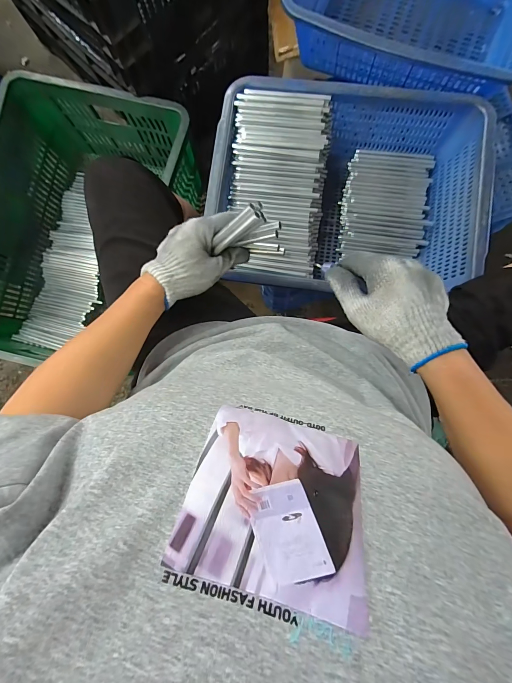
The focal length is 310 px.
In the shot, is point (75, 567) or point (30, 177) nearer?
point (75, 567)

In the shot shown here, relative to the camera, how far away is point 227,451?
18.0cm

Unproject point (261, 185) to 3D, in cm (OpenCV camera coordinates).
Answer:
(0.9, -27.5, 54.3)

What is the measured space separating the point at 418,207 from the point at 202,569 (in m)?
0.65

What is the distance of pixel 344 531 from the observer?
15.4cm

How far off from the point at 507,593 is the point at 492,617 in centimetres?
1.4

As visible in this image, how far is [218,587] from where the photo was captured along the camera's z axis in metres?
0.14

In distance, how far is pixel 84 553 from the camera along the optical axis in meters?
0.14

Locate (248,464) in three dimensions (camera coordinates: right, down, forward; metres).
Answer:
(-0.004, 0.069, 0.173)

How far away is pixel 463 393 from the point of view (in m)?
0.25

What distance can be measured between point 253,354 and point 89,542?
0.588ft

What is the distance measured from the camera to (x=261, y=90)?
52.3 centimetres

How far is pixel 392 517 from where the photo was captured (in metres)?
0.17

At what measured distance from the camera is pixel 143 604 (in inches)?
5.26

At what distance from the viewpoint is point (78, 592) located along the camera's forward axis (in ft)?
0.42

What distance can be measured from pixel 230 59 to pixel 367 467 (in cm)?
99.0

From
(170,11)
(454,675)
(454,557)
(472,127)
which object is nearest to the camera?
(454,675)

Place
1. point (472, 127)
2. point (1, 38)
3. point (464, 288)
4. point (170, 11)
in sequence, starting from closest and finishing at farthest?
point (464, 288) < point (472, 127) < point (170, 11) < point (1, 38)

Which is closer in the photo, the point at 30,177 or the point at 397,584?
the point at 397,584

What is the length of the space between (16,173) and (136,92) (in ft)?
1.23

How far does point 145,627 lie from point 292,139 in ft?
2.04

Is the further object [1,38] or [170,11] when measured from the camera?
[1,38]

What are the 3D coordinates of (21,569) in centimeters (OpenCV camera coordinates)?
(-10.5, 10.2, 13.7)
